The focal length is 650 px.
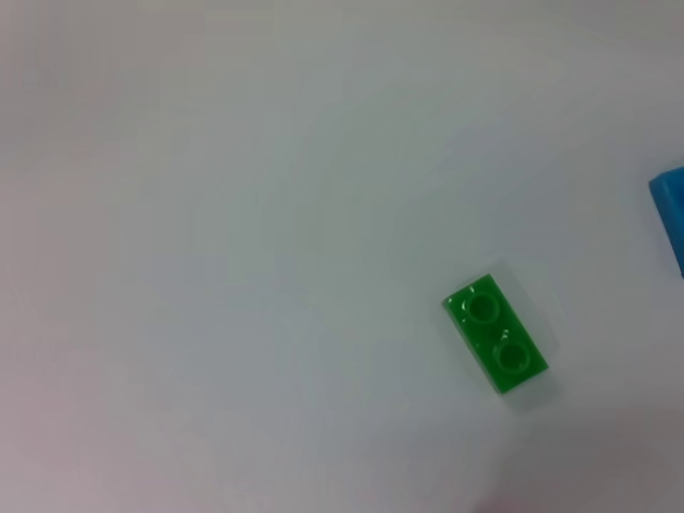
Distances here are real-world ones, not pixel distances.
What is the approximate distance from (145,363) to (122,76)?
9.6 centimetres

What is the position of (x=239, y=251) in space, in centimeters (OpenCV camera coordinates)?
(-3.4, -0.2, 20.3)

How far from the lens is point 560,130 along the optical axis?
0.676ft

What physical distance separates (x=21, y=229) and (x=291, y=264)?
8.7 centimetres

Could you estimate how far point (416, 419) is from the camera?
191mm

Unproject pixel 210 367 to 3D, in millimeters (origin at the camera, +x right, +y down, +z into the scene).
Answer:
(-42, 33, 197)

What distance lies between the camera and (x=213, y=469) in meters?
0.191

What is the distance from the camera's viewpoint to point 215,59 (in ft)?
0.711

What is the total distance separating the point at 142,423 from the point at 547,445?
0.390 feet

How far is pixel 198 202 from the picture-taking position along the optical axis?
207 millimetres

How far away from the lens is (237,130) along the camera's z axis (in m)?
0.211

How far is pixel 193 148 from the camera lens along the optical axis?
0.691 feet

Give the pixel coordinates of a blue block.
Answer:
(669, 212)

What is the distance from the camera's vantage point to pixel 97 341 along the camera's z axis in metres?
0.200

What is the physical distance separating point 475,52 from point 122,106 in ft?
0.384
